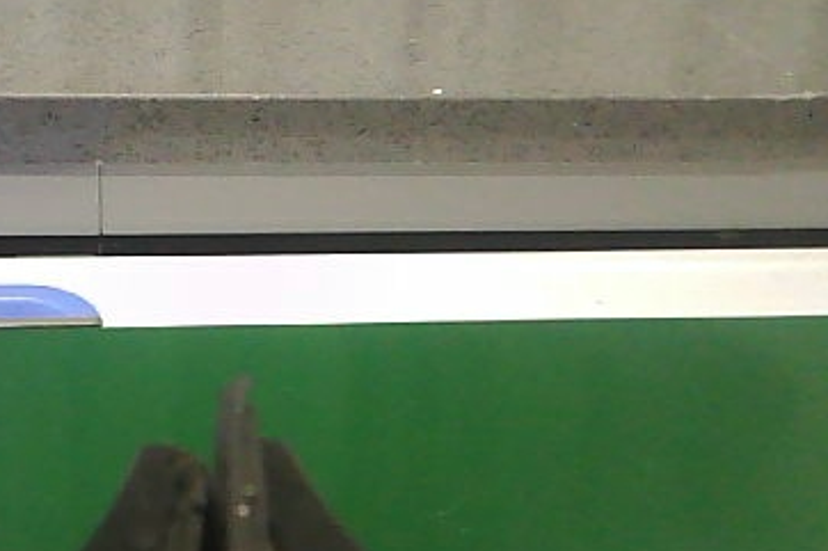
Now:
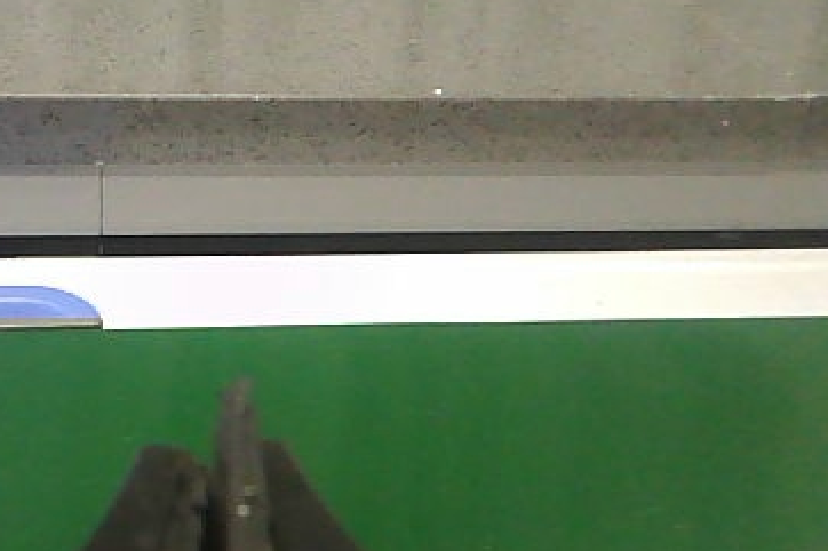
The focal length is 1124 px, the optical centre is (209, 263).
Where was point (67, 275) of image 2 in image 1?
[66, 274]
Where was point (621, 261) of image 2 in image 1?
[621, 261]
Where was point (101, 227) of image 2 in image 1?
[100, 226]
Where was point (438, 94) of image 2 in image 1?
[437, 94]
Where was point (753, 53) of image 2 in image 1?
[753, 53]
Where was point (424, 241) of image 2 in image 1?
[424, 240]
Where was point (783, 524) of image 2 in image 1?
[784, 523]
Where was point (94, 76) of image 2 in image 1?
[94, 76]
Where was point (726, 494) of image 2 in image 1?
[727, 494]
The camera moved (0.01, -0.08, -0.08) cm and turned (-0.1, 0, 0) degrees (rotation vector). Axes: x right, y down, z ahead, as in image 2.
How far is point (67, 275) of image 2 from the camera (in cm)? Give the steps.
In image 1: (66, 274)
Lens distortion: small
With the camera's turn undone = (66, 274) rotated by (0.1, 0, 0) degrees = (66, 272)
Disparity in y = 272 - 275 = -3 px, too small to triangulate
Depth by eye ≈ 59.2 cm
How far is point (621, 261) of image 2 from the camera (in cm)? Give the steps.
In image 1: (621, 261)
Lens distortion: small
With the camera's turn undone = (621, 261) rotated by (0.1, 0, 0) degrees = (621, 259)
Disparity in y = 259 - 261 = -2 px, too small to triangulate
Depth by eye ≈ 63.2 cm
